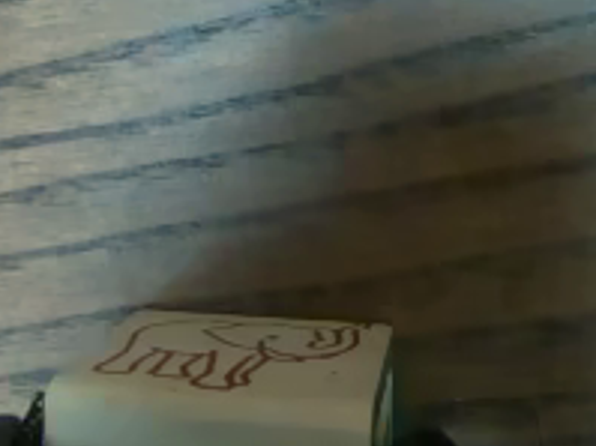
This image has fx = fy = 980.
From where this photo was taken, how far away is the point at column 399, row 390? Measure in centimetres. Depth: 11.6 centimetres.
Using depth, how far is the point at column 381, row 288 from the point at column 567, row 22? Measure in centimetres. That's roughly 3.6 centimetres.
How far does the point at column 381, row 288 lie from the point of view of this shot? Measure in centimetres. 11.4 centimetres.
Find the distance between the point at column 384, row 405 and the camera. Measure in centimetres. Estimated at 9.7 centimetres.
